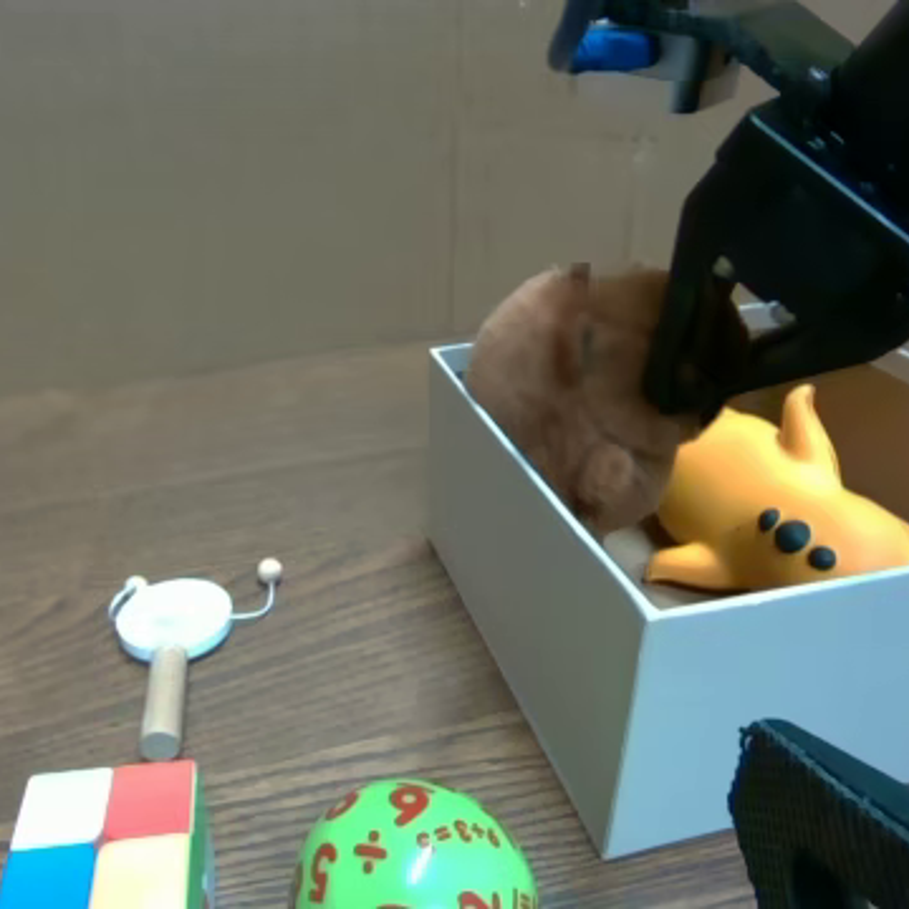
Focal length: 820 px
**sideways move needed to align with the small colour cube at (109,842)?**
0.062 metres to the left.

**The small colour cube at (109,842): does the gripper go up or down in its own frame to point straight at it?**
Down.

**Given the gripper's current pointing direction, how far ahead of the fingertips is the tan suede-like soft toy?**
0.217 metres.

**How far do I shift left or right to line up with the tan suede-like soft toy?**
0.082 metres to the right.

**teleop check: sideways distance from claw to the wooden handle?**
0.067 metres to the left.

